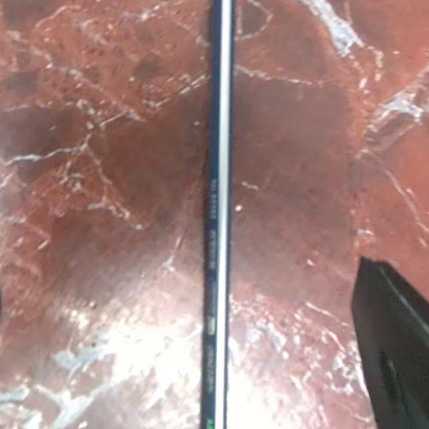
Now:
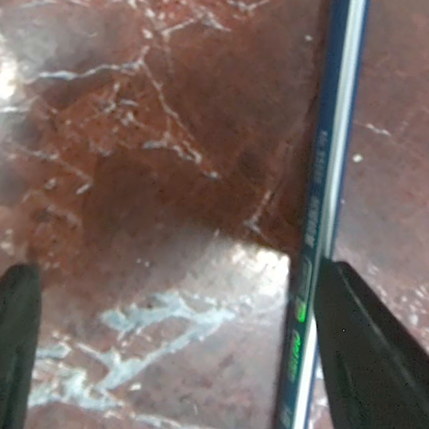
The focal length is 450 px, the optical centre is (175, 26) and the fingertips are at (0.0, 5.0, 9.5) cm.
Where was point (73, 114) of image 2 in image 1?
[38, 186]
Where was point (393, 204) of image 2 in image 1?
[268, 242]
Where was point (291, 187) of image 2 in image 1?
[194, 233]
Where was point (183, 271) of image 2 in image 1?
[119, 310]
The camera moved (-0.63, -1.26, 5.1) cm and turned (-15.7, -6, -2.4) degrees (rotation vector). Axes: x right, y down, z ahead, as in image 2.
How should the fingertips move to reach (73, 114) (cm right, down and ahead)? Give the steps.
In image 1: (38, 186)
Lens distortion: small, but non-square pixels can throw off triangulation
Depth by eye ≈ 9.4 cm
Right of the camera ≈ -2.1 cm
Down from the camera ≈ 1.7 cm
From the fingertips = (right, down, depth) − fingertips = (-2.1, 1.7, 9.4) − (0.0, 5.0, 9.5) = (-2.1, -3.3, -0.1) cm
Between the fingers? no
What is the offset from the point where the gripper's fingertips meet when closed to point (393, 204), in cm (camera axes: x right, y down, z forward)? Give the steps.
In image 1: (268, 242)
Lens distortion: small
Without the rotation = (268, 242) rotated by (15.7, 6, 2.4) degrees = (302, 113)
Disparity in x = 302 − 393 = -91 px
Pixels from centre = 302 − 175 = 127 px
Depth = (focal length × move right − pixels from centre × move ahead) ÷ disparity = (450 × (-0.63) − 127 × 5.1) ÷ (-91) = (-283.5 − 647.7) ÷ (-91) = -931.2 ÷ (-91) = 10.2 cm
Right of the camera ≈ 5.0 cm
Down from the camera ≈ 3.8 cm
From the fingertips = (right, down, depth) − fingertips = (5.0, 3.8, 10.2) − (0.0, 5.0, 9.5) = (5.0, -1.2, 0.7) cm
Between the fingers? maybe
